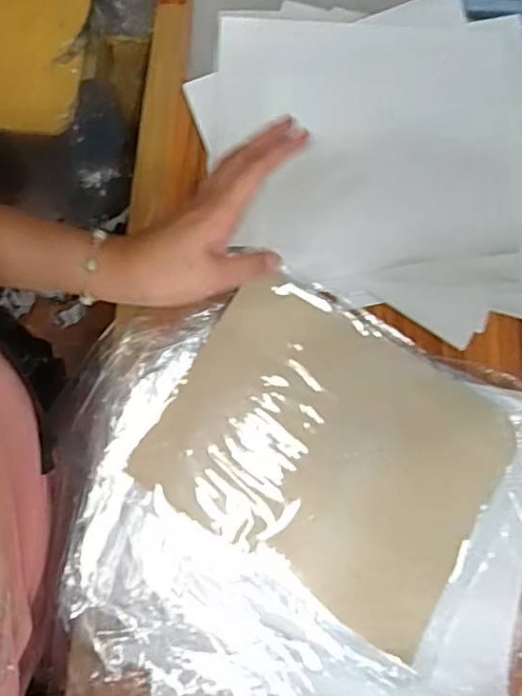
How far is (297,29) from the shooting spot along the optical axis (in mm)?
513

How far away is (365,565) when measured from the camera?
1.593ft

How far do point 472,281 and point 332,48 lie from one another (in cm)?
23.4

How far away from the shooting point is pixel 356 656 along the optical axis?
47.1 cm

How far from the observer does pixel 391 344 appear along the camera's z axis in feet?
1.656

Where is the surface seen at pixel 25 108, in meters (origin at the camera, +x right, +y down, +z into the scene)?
(-0.213, -0.216, 0.513)

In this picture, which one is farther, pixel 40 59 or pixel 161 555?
pixel 40 59

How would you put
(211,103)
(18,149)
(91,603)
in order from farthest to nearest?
(18,149) → (211,103) → (91,603)

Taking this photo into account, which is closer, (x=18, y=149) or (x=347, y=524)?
(x=347, y=524)

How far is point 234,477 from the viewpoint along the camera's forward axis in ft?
1.577

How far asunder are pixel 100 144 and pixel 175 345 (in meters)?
0.359

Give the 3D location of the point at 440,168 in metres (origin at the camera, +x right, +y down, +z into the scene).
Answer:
(0.155, -0.158, 0.529)

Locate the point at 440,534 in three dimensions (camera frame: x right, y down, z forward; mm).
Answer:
(136, 141, 498)

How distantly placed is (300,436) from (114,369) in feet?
0.512

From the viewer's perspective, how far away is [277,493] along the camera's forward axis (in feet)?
1.584

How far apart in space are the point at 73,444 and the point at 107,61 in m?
0.359

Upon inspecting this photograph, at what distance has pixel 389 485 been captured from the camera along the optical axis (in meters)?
0.496

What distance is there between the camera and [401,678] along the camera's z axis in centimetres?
46.9

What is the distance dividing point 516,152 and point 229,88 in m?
0.258

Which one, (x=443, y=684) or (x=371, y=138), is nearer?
(x=443, y=684)

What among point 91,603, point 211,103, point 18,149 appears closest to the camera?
point 91,603

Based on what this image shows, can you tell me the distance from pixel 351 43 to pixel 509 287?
249 millimetres

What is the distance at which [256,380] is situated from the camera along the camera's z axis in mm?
487
